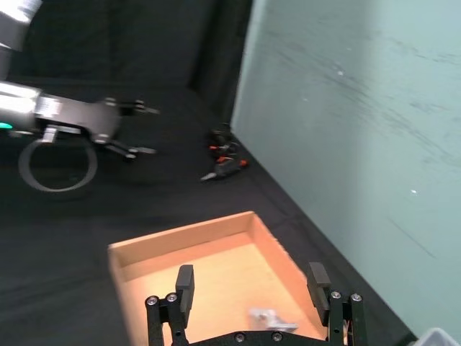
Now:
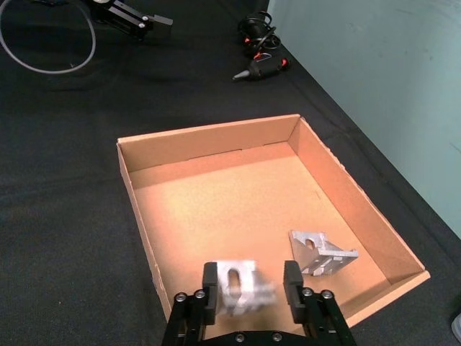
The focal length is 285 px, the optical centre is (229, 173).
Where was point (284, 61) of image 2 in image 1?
[244, 162]
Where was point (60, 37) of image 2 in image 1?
[61, 154]
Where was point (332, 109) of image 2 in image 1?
[283, 199]
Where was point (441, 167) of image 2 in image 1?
[383, 238]
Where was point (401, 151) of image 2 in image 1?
[351, 224]
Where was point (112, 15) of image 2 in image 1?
[107, 150]
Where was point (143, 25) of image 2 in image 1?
[130, 156]
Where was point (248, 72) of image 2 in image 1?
[213, 174]
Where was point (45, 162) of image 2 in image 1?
[49, 264]
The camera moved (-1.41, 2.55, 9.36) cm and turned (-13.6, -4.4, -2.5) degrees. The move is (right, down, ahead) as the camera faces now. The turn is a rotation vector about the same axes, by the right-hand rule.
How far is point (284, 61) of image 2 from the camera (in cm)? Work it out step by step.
Same point in image 1: (244, 162)
Lens distortion: small
Without the rotation = (244, 162) rotated by (13.6, 4.4, 2.5) degrees = (269, 93)
Shift in y = 93 - 61 = 32 px
Pixels from centre = 93 - 173 = -80 px
Depth = (focal length * move down - pixels from centre * move ahead) / shift = (285 * 2.55 - (-80) * 9.36) / 32 = (726.75 - (-748.8)) / 32 = 1475.55 / 32 = 46.1 cm
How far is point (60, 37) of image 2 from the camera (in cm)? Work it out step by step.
Same point in image 1: (61, 154)
Lens distortion: small
Without the rotation = (61, 154) rotated by (13.6, 4.4, 2.5) degrees = (85, 79)
Shift in y = 79 - 37 = 42 px
Pixels from centre = 79 - 173 = -94 px
Depth = (focal length * move down - pixels from centre * move ahead) / shift = (285 * 2.55 - (-94) * 9.36) / 42 = (726.75 - (-879.84)) / 42 = 1606.59 / 42 = 38.3 cm
